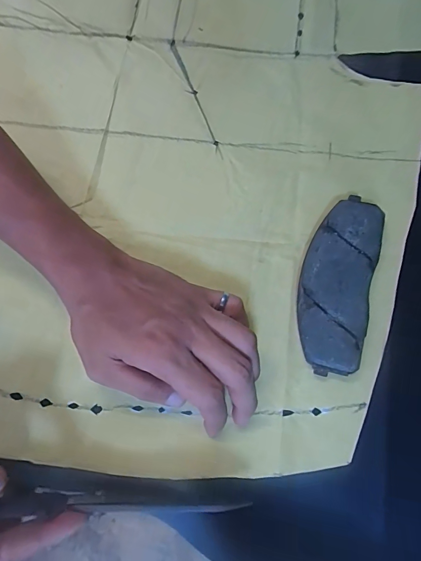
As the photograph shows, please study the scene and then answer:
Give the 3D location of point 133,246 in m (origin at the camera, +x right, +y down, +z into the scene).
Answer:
(-0.065, -0.029, 0.289)

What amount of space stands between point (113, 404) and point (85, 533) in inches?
3.45

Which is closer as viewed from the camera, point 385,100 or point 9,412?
point 9,412

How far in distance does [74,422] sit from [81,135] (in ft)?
0.815

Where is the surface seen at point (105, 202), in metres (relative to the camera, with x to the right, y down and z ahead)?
(-0.093, -0.068, 0.300)

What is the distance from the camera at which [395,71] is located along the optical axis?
337 millimetres

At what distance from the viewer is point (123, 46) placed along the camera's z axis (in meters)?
0.341

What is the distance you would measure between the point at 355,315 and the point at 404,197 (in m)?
0.120

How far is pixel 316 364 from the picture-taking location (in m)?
0.256

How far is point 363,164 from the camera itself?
0.306 meters

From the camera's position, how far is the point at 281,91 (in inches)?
12.71

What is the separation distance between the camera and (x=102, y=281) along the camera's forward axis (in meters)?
0.233

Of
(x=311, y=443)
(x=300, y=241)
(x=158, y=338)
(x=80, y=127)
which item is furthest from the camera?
(x=80, y=127)

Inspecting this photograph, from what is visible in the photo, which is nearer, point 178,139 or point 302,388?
point 302,388

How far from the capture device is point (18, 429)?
25.5 centimetres

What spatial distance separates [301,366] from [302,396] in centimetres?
2.3

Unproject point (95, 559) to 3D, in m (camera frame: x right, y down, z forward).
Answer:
(-0.081, 0.196, 0.240)

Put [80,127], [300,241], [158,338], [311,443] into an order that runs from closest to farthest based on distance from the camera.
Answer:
[158,338] < [311,443] < [300,241] < [80,127]

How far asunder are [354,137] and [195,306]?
0.703ft

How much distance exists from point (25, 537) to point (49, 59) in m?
0.401

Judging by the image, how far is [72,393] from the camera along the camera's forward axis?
26.4 centimetres

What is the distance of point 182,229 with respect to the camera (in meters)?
0.292
